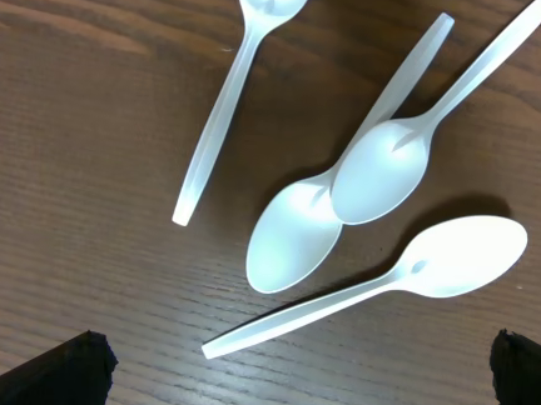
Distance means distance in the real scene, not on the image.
how far is it pixel (x=68, y=83) to pixel (x=222, y=393)
A rough figure will do. -> 177 mm
Tell me the distance from the viewpoint to pixel (x=14, y=114). A rough figure will do. -> 215 mm
Find the depth of pixel (x=222, y=393). A rough figure will do. -> 208 mm
How far do you reckon pixel (x=540, y=263) is from pixel (x=14, y=114)? A rough figure will do. -> 280 mm
distance from camera to pixel (x=431, y=366)? A rough figure will do. -> 203 mm
